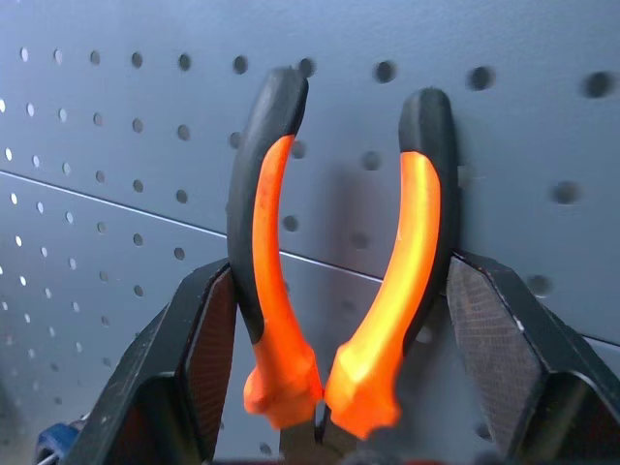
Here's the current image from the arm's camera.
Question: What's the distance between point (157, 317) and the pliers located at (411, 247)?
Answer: 5.8 cm

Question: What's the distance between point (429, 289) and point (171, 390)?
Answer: 6.0 cm

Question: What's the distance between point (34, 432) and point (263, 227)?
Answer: 27.4 cm

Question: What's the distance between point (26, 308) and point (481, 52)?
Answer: 25.8 cm

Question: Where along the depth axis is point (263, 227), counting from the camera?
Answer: 8.7 cm

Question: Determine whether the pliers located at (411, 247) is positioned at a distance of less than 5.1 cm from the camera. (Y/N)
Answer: N

